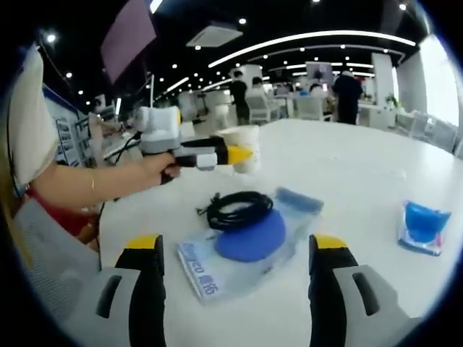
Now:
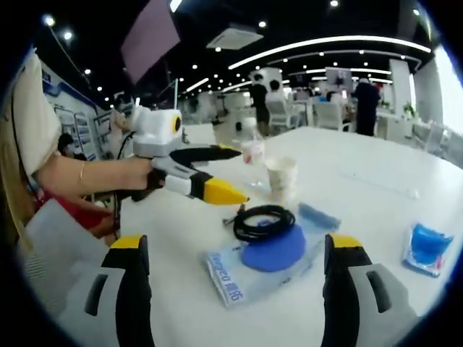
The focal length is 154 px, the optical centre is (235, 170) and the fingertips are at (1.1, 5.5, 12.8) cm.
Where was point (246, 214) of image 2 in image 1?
[221, 202]
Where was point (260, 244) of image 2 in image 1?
[235, 232]
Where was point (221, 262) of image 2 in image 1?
[195, 252]
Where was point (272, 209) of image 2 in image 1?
[248, 195]
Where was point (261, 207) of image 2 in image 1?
[236, 194]
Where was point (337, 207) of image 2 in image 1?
[319, 189]
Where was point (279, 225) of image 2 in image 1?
[256, 211]
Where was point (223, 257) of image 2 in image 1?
[196, 248]
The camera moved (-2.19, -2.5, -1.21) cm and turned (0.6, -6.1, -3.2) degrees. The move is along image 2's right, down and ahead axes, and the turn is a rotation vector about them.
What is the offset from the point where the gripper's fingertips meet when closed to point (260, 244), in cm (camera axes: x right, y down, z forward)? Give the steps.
Match in image 1: (235, 232)
Lens distortion: too large to triangulate
Estimated depth ≈ 22.3 cm
Right of the camera ≈ 4.0 cm
Down from the camera ≈ 11.9 cm
From the fingertips = (right, down, depth) - fingertips = (4.0, 11.9, 22.3) - (1.1, 5.5, 12.8) = (2.9, 6.4, 9.5) cm
Would the fingertips close on that exact spot? no
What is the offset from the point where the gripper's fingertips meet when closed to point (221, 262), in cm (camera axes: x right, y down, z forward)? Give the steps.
Match in image 1: (195, 252)
Lens distortion: too large to triangulate
Estimated depth ≈ 20.0 cm
Right of the camera ≈ -2.0 cm
Down from the camera ≈ 13.7 cm
From the fingertips = (right, down, depth) - fingertips = (-2.0, 13.7, 20.0) - (1.1, 5.5, 12.8) = (-3.1, 8.2, 7.2) cm
Would the fingertips close on that exact spot? no
